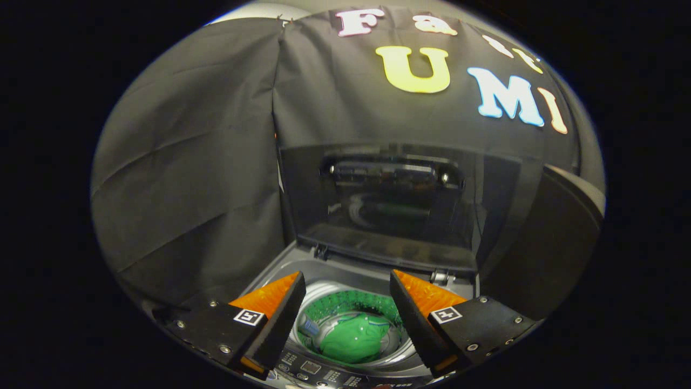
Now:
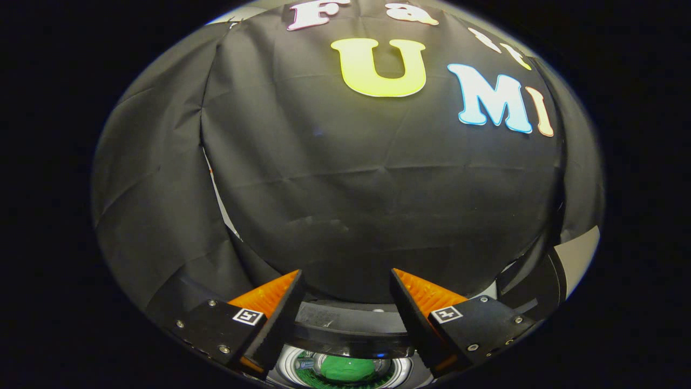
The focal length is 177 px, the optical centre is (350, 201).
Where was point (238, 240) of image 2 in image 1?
[283, 194]
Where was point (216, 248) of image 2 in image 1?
[264, 199]
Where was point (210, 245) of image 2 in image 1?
[260, 195]
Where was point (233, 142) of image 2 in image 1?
[299, 115]
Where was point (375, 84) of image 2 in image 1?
[411, 82]
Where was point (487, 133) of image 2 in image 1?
[503, 124]
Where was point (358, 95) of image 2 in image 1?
[398, 90]
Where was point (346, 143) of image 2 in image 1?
[388, 124]
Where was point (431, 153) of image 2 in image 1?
[455, 137]
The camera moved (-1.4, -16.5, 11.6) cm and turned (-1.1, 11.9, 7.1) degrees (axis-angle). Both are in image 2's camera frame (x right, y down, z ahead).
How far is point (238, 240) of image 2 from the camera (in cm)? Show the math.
In image 1: (283, 194)
Lens distortion: too large to triangulate
Estimated depth ≈ 56.5 cm
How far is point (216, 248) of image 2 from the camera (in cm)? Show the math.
In image 1: (264, 199)
Lens distortion: too large to triangulate
Estimated depth ≈ 46.5 cm
